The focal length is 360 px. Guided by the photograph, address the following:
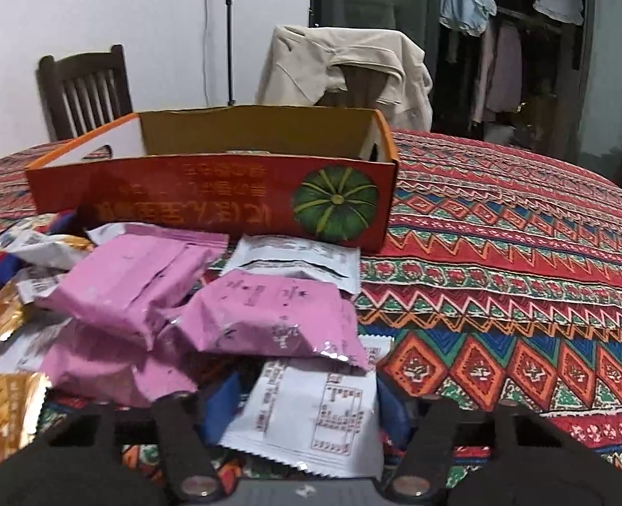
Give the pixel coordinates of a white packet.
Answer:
[311,415]

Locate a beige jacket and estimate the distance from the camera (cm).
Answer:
(345, 65), 105.6 cm

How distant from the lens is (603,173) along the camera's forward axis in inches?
76.78

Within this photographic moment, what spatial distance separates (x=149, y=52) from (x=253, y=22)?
619 mm

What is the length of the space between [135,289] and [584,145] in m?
2.783

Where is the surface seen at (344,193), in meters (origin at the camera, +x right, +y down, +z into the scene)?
(0.023, -0.040, 0.240)

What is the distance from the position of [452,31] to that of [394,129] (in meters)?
2.658

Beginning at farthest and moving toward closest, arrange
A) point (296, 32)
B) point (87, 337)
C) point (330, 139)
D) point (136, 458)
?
point (296, 32) → point (330, 139) → point (87, 337) → point (136, 458)

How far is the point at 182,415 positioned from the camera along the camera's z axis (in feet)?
0.252

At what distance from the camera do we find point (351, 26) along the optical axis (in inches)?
67.36

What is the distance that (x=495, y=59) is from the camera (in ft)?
8.250

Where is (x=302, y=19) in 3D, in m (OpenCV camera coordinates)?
(-0.041, -1.226, 1.598)

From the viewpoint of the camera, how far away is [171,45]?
4.226 feet

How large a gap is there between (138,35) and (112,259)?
1.336m

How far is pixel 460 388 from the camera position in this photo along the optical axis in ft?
0.526

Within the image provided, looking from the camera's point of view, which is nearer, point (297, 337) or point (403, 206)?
point (297, 337)

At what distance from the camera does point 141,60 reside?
1128 mm

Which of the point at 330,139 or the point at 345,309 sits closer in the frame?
the point at 345,309

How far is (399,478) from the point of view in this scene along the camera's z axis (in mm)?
54
